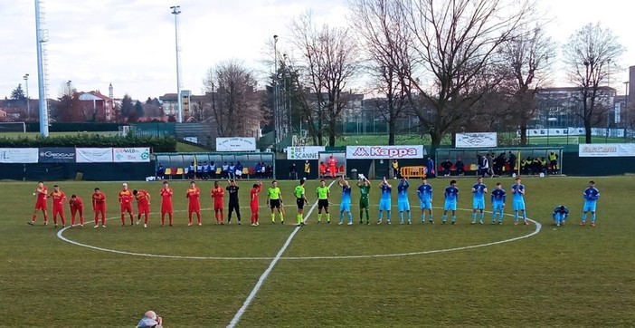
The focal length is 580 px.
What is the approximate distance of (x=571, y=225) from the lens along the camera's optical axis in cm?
2108

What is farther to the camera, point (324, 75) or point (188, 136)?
point (188, 136)

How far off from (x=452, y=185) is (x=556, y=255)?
6790 mm

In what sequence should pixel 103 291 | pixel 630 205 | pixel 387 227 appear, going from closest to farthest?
1. pixel 103 291
2. pixel 387 227
3. pixel 630 205

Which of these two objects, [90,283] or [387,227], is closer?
[90,283]

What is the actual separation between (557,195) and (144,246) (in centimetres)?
2322

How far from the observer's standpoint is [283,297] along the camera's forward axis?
1161 centimetres

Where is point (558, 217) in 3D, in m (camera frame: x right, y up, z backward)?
(8.82, -1.97, -21.12)

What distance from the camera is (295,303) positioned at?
11.2 metres

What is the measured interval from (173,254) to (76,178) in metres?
31.5

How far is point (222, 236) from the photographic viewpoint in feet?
64.0

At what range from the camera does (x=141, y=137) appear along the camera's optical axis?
51.7m

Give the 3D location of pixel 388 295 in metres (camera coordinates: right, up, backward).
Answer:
(1.44, -2.66, -11.67)

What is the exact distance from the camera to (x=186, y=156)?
1783 inches

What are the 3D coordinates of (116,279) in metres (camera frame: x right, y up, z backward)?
(-4.64, -2.66, -13.32)

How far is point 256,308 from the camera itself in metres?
10.9

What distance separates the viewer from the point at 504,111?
52125 millimetres

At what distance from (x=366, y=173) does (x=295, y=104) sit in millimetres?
20766

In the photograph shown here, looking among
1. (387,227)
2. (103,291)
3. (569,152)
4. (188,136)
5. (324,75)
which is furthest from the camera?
(188,136)

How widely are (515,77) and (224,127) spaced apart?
35328mm

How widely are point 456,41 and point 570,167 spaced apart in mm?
13993

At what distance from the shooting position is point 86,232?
20.9 meters

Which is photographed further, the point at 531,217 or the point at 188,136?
the point at 188,136
